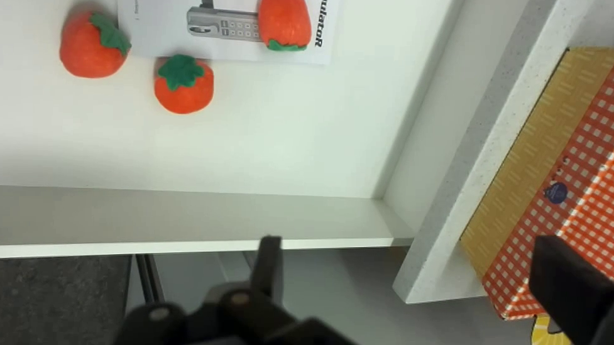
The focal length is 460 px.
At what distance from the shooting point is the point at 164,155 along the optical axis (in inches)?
19.09

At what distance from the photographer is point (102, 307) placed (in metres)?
1.524

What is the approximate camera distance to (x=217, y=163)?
0.512m

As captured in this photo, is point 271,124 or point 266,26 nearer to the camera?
point 266,26

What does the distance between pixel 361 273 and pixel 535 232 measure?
269mm

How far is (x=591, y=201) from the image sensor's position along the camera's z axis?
1.669ft

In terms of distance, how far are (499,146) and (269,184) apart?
0.259 metres

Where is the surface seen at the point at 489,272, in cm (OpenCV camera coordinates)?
(17.8, 9.8, 44.4)

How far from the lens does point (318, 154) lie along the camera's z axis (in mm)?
559

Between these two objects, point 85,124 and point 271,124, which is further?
point 271,124

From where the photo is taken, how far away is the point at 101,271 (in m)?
1.446

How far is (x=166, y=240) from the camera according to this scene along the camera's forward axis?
1.423 ft

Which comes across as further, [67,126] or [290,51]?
[290,51]

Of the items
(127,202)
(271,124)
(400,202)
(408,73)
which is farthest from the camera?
(400,202)

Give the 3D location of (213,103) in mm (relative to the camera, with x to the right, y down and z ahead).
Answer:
(-96, -70, 477)

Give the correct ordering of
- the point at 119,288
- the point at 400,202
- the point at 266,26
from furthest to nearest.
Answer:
the point at 119,288
the point at 400,202
the point at 266,26

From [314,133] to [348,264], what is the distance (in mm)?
200

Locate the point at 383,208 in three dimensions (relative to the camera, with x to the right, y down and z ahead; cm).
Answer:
(10.2, 4.8, 61.4)

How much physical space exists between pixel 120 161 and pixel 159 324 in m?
0.401

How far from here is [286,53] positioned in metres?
0.478

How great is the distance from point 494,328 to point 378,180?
0.821ft

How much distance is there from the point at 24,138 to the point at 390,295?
0.448m

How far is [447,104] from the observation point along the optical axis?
1.798 ft
